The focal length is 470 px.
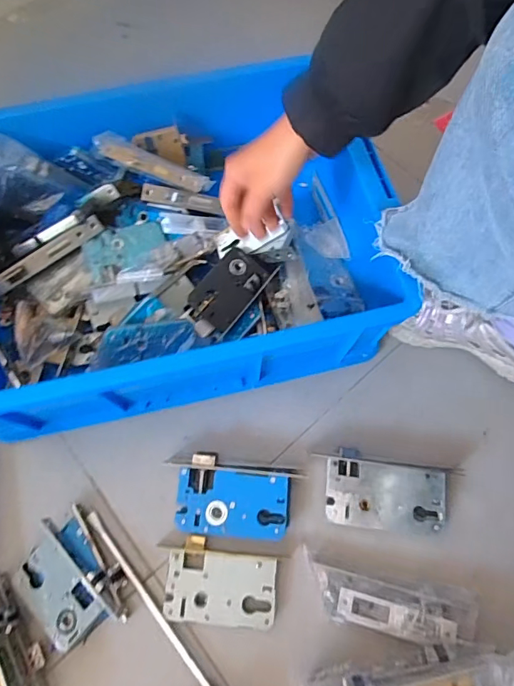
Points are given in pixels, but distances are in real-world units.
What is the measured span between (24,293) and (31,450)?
18.6 centimetres

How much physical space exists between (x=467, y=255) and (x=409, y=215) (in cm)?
6.4

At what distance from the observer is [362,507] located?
0.530m

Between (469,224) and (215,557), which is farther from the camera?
(215,557)

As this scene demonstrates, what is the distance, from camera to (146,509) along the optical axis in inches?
21.84

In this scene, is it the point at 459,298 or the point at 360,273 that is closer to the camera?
the point at 459,298

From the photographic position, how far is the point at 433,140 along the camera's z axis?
2.123 ft

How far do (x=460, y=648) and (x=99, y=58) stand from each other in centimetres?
100.0

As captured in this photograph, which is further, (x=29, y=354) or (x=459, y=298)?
(x=29, y=354)

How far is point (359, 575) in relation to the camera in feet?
1.708

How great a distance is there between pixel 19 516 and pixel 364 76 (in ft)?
1.841

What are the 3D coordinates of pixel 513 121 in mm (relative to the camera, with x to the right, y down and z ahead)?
(132, -115, 235)

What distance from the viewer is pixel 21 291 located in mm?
561

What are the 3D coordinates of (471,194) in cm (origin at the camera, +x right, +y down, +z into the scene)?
(15.8, -11.1, 34.2)

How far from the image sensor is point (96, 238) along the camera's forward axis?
556mm

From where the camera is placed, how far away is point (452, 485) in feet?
1.797

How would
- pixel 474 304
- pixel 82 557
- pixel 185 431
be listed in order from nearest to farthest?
pixel 474 304 → pixel 82 557 → pixel 185 431

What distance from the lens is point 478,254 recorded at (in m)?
0.401

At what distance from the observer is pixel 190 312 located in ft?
1.832

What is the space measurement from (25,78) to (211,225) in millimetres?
518

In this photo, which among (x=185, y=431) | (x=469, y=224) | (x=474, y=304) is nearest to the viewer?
(x=469, y=224)

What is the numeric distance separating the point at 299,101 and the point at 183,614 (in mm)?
490

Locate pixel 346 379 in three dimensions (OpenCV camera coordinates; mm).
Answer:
(109, 42, 593)
